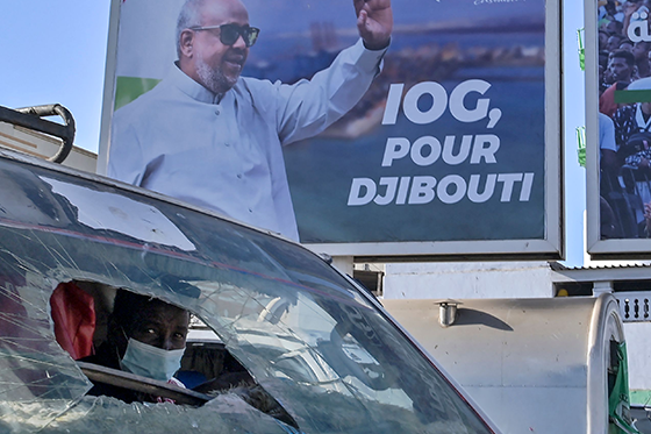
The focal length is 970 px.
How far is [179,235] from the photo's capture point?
243cm

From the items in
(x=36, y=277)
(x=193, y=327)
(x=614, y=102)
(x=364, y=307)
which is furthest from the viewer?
(x=614, y=102)

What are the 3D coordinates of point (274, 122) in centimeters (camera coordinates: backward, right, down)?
(-838, -41, -79)

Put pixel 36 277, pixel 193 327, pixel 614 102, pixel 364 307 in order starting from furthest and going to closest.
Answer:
pixel 614 102 → pixel 364 307 → pixel 193 327 → pixel 36 277

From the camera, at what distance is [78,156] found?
1238 cm

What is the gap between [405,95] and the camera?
316 inches

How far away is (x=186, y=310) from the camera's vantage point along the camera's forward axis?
2274mm

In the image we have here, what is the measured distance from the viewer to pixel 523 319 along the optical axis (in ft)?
30.6

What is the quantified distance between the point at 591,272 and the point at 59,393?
20144mm

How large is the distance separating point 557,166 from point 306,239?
83.5 inches

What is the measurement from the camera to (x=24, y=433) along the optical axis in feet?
5.13

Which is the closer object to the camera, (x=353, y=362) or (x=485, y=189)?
(x=353, y=362)

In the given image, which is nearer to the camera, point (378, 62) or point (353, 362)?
point (353, 362)

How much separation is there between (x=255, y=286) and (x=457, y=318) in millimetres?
7274

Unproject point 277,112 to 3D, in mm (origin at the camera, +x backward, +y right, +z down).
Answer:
(-8385, -390, -877)

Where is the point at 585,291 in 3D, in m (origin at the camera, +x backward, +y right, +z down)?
(-21.55, 5.92, 1.69)

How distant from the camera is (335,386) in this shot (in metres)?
2.24

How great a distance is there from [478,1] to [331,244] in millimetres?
2364

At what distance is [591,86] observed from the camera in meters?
7.50

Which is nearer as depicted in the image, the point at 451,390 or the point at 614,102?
the point at 451,390

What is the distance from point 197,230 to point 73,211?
385mm

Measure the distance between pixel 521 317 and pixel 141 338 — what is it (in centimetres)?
736

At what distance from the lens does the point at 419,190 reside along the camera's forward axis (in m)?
7.84
